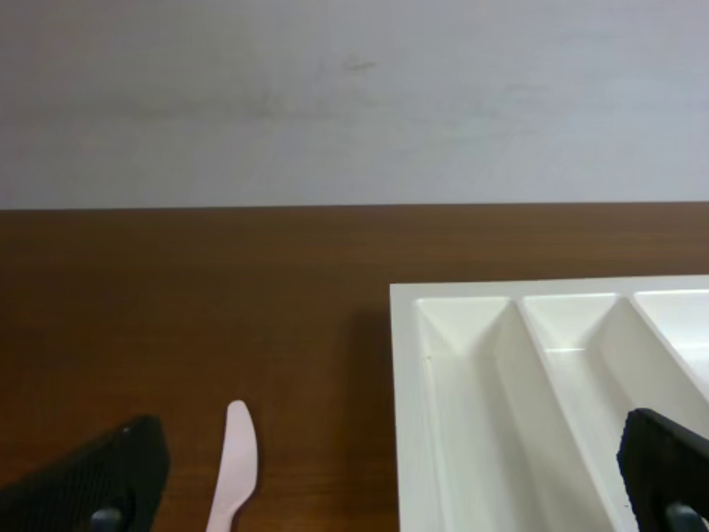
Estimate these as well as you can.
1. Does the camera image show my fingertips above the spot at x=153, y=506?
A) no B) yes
B) yes
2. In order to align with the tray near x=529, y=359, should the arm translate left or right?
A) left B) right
B) right
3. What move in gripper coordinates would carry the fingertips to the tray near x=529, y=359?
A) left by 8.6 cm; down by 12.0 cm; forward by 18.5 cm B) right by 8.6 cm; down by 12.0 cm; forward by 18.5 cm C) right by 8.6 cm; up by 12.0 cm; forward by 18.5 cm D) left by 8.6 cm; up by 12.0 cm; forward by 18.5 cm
B) right by 8.6 cm; down by 12.0 cm; forward by 18.5 cm
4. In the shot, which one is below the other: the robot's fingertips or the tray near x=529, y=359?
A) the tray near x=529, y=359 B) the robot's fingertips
B) the robot's fingertips
